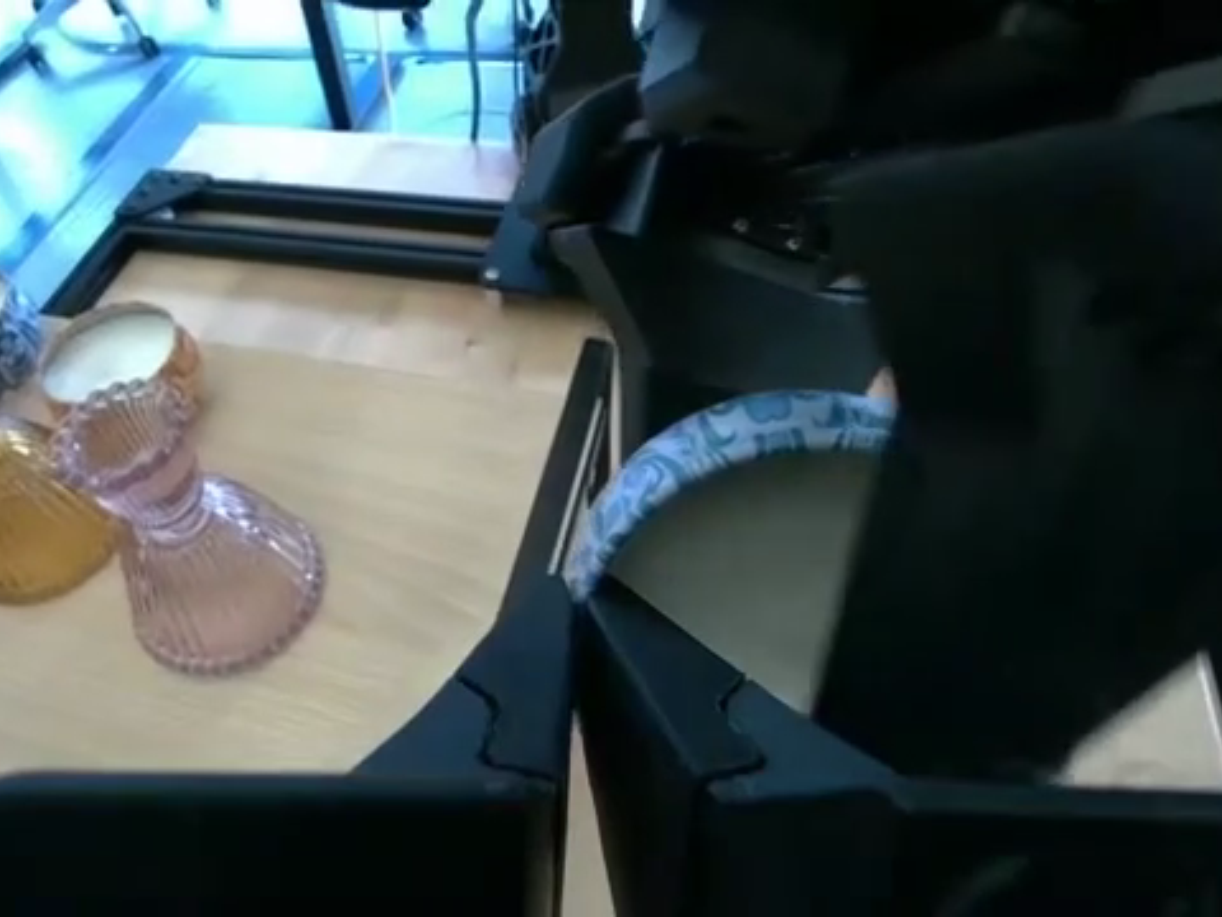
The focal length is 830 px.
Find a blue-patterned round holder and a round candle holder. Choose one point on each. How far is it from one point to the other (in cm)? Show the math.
Blue-patterned round holder: pixel (6, 345), depth ~ 35.3 cm
Round candle holder: pixel (123, 342), depth ~ 34.4 cm
Gap in the image plane ~ 5.5 cm
Depth gap = 35.3 - 34.4 = 0.9 cm
Distance = sqrt(gap in the image plane**2 + depth gap**2) = sqrt(5.5**2 + 0.9**2) = 5.6 cm
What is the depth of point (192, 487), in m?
0.24
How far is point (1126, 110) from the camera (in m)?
0.08
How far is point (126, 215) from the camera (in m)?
0.67
